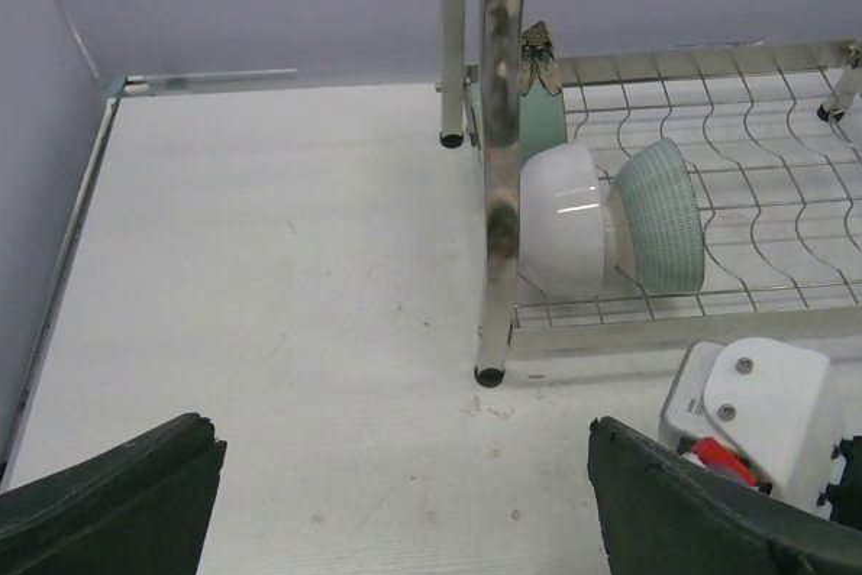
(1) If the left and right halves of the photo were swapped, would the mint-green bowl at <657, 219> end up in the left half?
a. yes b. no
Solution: a. yes
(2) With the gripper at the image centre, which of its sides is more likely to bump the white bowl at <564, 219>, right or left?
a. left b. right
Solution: b. right
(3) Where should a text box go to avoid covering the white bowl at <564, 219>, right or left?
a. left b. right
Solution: a. left
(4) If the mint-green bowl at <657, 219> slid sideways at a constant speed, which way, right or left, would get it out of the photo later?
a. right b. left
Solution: b. left
